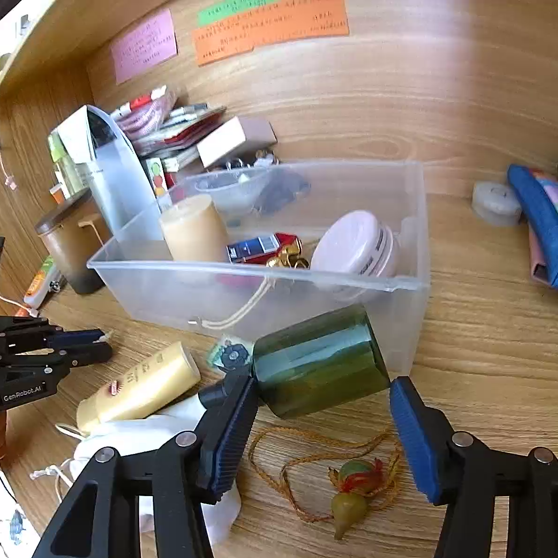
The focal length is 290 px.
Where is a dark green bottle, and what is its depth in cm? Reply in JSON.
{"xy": [322, 361], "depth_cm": 11.4}
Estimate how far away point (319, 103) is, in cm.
28.6
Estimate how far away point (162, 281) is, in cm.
16.6
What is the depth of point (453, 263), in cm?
23.8
